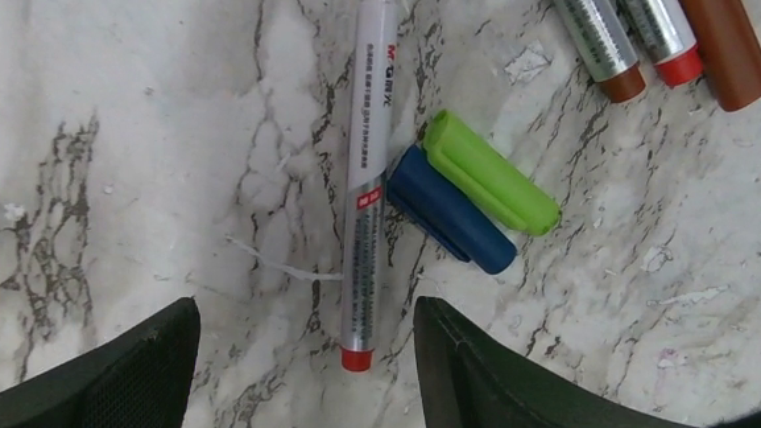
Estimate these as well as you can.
Question: Seen through the back of a slide of this image, which side holds the dark cap located at (733,57), left or right?
Answer: left

Question: Rotate the picture 90 degrees clockwise. Does the green cap located at (470,163) end up below or above the dark cap located at (733,57)?
Answer: above

